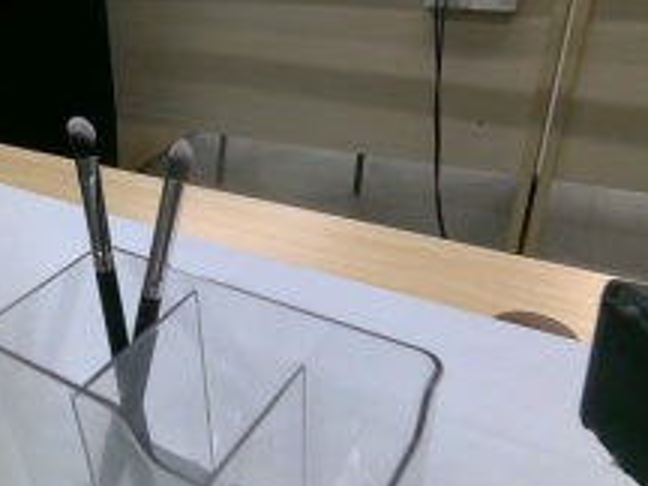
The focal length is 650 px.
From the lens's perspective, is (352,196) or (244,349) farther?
(352,196)

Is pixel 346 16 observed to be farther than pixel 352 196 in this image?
No

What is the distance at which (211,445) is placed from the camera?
0.244 m

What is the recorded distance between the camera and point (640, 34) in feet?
4.145

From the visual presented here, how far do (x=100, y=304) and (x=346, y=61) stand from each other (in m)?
1.300

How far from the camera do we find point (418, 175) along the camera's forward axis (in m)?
2.003

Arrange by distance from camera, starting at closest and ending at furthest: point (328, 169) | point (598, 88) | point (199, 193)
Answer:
point (199, 193) < point (598, 88) < point (328, 169)

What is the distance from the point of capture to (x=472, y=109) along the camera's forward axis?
4.655ft

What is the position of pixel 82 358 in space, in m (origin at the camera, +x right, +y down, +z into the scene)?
(-0.087, 0.042, 0.225)

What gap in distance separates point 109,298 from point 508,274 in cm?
28.7

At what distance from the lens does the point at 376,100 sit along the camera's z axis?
1.474 meters

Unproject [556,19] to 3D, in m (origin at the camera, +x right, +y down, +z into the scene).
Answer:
(0.417, -0.409, 1.288)

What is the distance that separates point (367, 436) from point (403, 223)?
1584 mm

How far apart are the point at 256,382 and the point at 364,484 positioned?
0.157 feet

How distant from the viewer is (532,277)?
432 millimetres

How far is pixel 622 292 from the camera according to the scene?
9.2 centimetres

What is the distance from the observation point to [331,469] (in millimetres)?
220

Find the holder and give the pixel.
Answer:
[226, 454]
